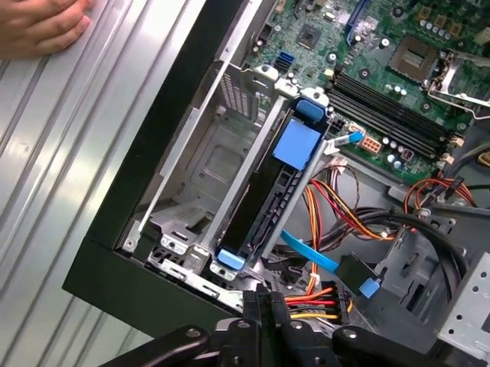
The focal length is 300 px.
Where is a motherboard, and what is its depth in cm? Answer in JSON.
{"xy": [375, 53], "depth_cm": 32.4}
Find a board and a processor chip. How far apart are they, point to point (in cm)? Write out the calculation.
Board: at (311, 36), depth ~ 32.2 cm
Processor chip: at (414, 57), depth ~ 32.2 cm
Gap across the image ~ 11.3 cm
Depth gap = 32.2 - 32.2 = 0.0 cm
Straight-line distance = sqrt(gap across the image**2 + depth gap**2) = sqrt(11.3**2 + 0.0**2) = 11.3 cm
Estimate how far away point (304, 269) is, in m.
0.283
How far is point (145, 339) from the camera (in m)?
0.359
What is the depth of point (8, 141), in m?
0.352
